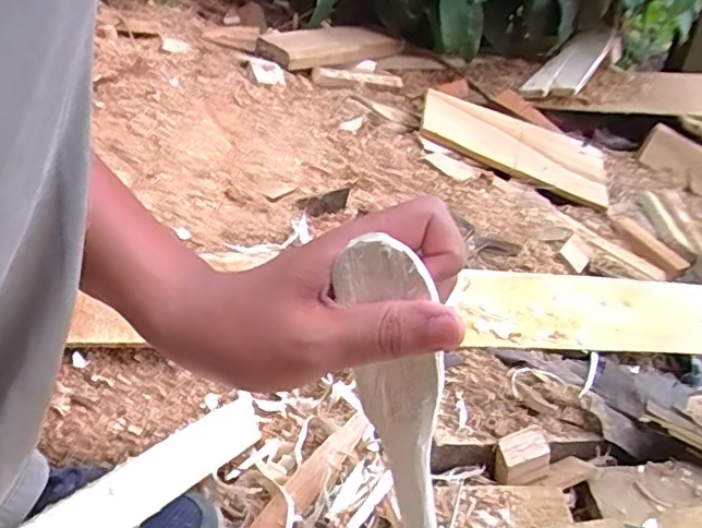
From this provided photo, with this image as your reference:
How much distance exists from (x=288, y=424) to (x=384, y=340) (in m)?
0.298

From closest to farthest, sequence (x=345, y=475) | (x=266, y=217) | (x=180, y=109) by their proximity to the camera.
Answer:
(x=345, y=475) < (x=266, y=217) < (x=180, y=109)

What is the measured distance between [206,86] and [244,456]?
65.9 cm

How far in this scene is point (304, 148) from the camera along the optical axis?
89.8 cm

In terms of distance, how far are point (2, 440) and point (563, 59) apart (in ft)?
3.758

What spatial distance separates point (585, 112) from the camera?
45.55 inches

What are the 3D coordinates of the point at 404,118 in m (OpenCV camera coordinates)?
(0.087, -0.234, 1.006)

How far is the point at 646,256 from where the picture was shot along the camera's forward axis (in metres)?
0.862

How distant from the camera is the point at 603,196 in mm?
979

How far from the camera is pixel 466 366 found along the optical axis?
21.85 inches

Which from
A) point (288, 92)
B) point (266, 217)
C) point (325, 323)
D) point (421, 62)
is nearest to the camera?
point (325, 323)

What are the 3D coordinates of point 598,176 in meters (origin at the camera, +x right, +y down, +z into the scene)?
(0.402, -0.142, 1.012)

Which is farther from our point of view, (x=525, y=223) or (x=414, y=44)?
(x=414, y=44)

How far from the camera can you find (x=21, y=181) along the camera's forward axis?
20.2 centimetres

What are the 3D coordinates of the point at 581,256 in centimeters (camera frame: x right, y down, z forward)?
(29.8, -0.9, 80.7)

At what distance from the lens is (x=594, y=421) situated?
53.6 centimetres

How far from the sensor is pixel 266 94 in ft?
3.309

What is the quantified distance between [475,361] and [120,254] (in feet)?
1.205

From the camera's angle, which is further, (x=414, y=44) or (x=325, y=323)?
(x=414, y=44)

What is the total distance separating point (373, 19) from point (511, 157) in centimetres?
55.5

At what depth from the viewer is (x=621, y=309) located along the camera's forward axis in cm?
65.1

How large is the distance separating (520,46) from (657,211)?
1.895 feet

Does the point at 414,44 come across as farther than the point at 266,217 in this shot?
Yes
